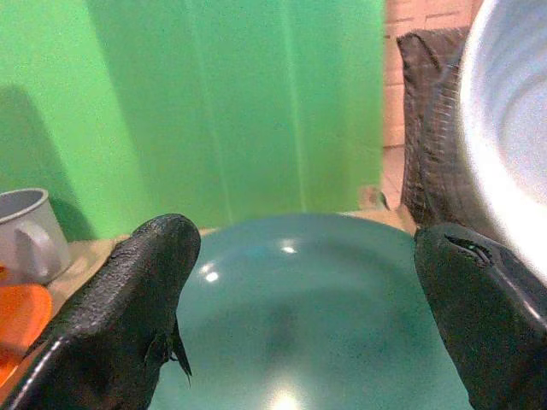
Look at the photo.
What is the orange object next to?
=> The orange object is next to the grey mug.
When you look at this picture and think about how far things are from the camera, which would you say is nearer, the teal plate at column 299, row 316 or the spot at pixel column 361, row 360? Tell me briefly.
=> the spot at pixel column 361, row 360
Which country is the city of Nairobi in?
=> Nairobi is in Kenya.
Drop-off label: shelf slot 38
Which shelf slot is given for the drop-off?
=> Slot 38
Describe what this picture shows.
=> Two dark gripper fingers reach over a shiny dark green dish, with a grey mug and something orange on the left, a green panel behind, and a blurry white object on the right.
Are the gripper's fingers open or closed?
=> Open
